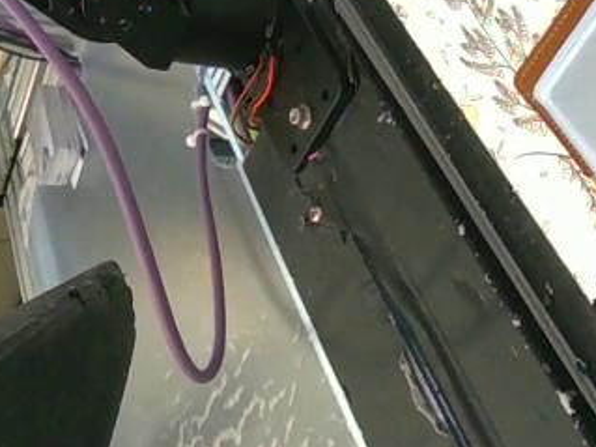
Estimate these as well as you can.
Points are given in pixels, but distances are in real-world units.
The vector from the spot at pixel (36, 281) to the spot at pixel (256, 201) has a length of 472 millimeters.
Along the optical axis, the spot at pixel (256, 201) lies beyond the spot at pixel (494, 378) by 161 millimeters.
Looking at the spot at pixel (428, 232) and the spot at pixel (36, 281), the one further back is the spot at pixel (36, 281).
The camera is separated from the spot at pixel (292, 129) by 462 millimeters.
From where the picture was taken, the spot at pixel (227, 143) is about 538 millimeters away.
